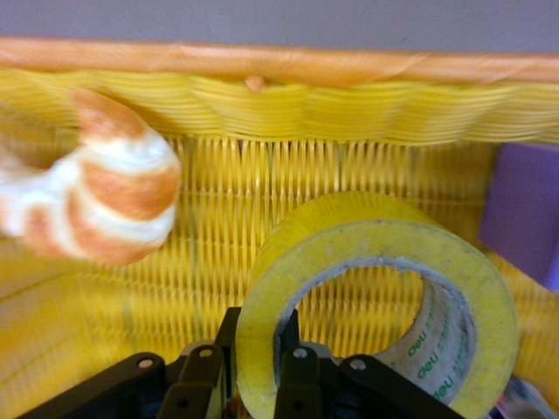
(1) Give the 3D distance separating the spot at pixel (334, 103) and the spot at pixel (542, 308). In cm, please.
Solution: Approx. 20 cm.
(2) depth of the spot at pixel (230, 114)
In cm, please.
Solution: Approx. 17 cm.
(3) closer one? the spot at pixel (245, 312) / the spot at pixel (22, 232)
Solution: The spot at pixel (245, 312).
